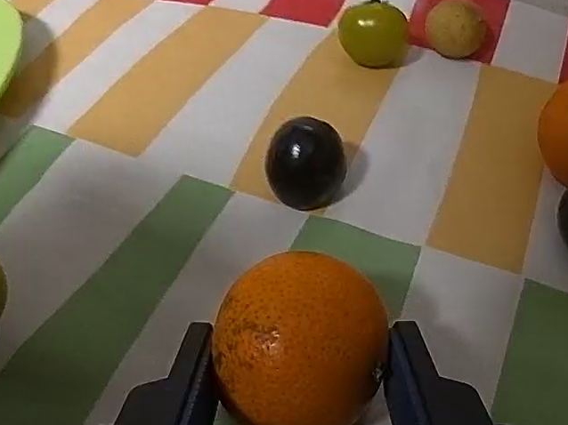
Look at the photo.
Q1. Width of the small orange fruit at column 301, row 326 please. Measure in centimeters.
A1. 3.5cm.

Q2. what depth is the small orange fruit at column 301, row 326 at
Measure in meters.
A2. 0.099m.

